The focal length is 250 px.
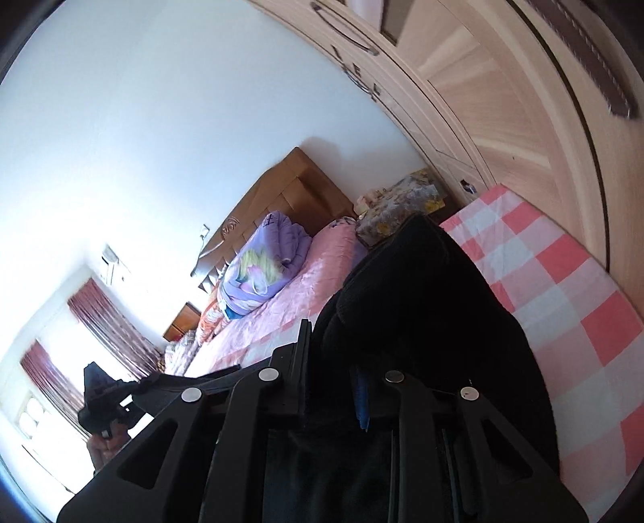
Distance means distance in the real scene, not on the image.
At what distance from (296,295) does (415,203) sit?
83.1 centimetres

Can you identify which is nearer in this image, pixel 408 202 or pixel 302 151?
pixel 408 202

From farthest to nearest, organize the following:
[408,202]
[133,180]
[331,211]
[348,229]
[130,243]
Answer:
[130,243]
[133,180]
[331,211]
[348,229]
[408,202]

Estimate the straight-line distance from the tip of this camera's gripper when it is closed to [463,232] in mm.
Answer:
353

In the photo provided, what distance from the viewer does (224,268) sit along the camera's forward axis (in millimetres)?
2274

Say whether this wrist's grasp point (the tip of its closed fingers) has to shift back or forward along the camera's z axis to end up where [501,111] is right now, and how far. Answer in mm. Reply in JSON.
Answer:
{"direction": "forward", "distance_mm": 59}

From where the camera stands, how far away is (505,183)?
0.339 m

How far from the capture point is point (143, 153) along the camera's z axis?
1.908m

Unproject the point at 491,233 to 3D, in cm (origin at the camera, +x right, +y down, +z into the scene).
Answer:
(25.7, -5.1, 31.3)

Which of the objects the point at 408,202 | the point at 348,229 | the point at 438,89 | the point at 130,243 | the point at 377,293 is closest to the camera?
the point at 377,293

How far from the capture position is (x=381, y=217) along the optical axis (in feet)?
4.689

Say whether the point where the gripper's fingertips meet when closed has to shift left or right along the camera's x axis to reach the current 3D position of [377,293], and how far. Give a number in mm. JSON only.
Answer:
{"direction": "right", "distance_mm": 19}

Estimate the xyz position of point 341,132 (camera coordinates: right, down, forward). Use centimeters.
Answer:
(13.4, -95.5, 157.5)

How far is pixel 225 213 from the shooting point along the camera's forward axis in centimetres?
211.8

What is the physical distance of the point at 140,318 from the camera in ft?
11.673

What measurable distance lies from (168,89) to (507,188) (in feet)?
8.512

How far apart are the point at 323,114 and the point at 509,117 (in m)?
1.640

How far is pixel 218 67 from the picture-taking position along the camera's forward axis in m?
1.392

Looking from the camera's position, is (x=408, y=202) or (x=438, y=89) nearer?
(x=438, y=89)

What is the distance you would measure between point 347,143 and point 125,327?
4.691 meters

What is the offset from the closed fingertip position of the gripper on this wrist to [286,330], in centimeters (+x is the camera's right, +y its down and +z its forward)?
(-9.8, 13.2, 51.8)

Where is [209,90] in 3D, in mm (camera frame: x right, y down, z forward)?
(-947, -1467, 1515)

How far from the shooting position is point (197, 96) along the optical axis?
1549mm

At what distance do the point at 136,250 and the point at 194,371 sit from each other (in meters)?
2.139

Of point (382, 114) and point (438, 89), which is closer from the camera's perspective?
point (438, 89)

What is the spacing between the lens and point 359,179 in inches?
68.35

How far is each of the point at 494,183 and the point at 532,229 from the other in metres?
0.207
